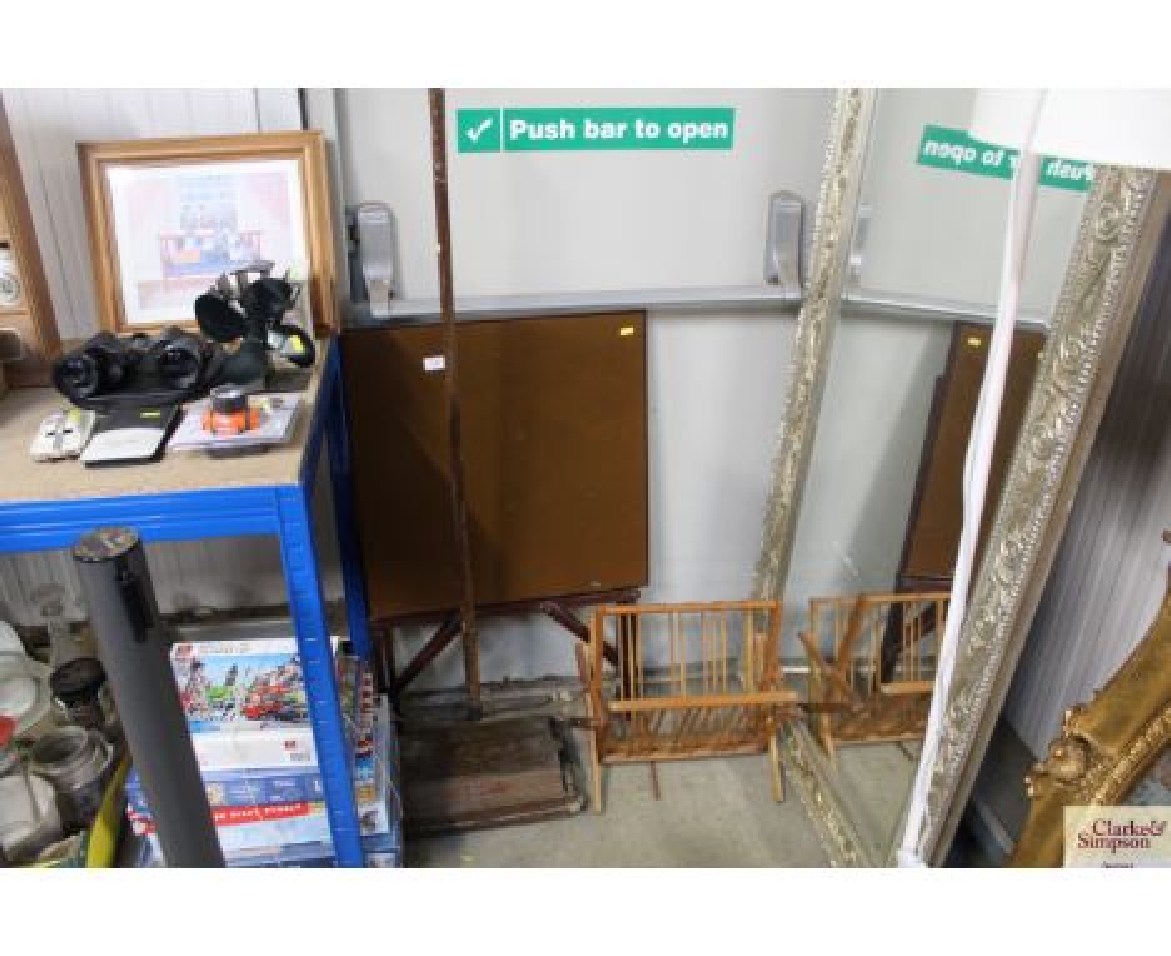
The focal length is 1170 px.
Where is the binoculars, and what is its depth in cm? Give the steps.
Location: (136, 369)
Endpoints: (53, 379), (221, 359)
Apparent size = √((221 - 53)² + (379 - 359)²) = 169 px
Physical size ≈ 20.0 cm
Depth = focal length × physical size / apparent size = 1170 × 20.0 / 169 = 138.5 cm
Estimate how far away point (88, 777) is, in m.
1.616
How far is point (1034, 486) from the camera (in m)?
1.359
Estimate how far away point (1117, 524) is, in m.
1.536
